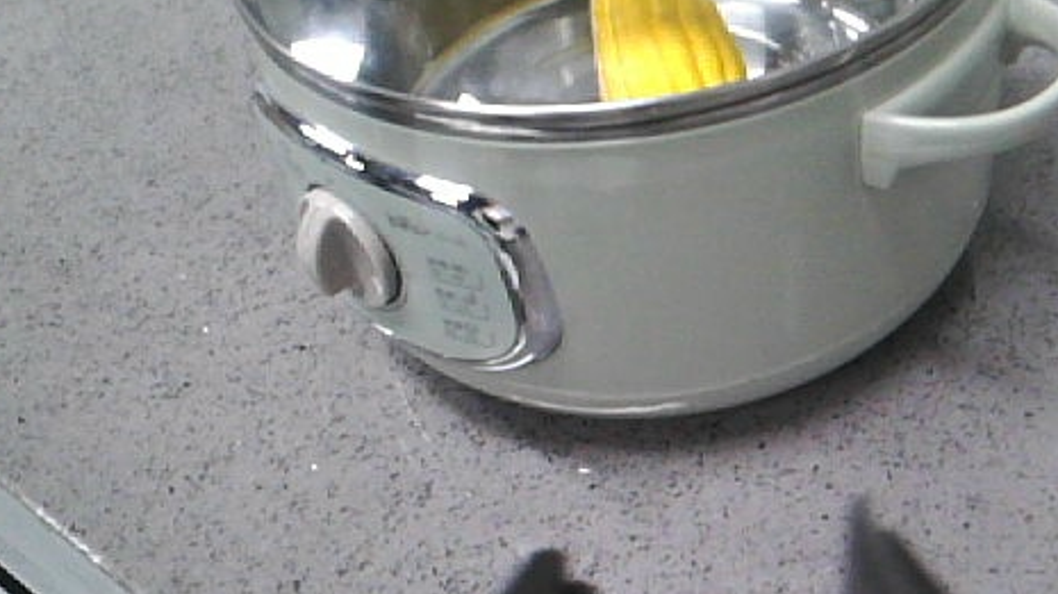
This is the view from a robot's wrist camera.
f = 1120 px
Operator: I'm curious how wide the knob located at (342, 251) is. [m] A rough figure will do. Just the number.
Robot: 0.04
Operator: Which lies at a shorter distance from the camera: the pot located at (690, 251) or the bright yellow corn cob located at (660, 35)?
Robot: pot
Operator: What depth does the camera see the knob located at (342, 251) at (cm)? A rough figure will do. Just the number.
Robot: 32
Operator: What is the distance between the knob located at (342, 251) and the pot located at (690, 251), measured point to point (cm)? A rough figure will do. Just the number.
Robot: 10
